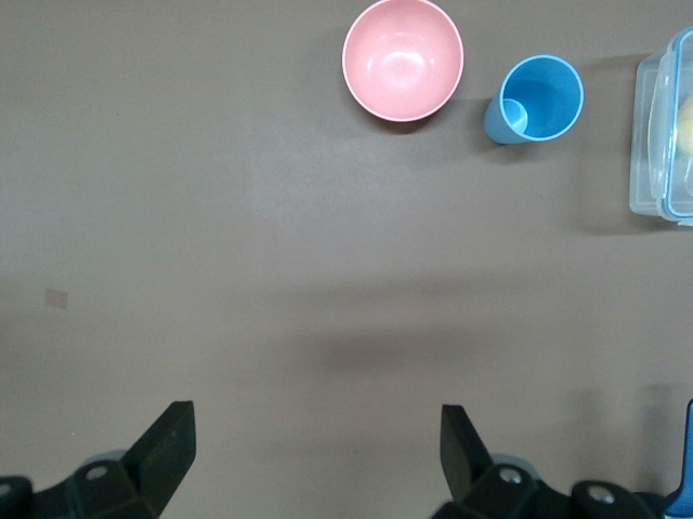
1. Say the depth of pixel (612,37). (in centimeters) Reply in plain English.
Maybe 50.8 centimeters.
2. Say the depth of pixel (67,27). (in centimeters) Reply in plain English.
Maybe 52.5 centimeters.
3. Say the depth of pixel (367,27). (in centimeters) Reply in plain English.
Maybe 47.7 centimeters.
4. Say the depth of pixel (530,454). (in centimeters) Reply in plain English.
Maybe 57.0 centimeters.
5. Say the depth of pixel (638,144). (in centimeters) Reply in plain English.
Maybe 51.1 centimeters.
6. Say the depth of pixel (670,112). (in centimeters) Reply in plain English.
Maybe 45.2 centimeters.
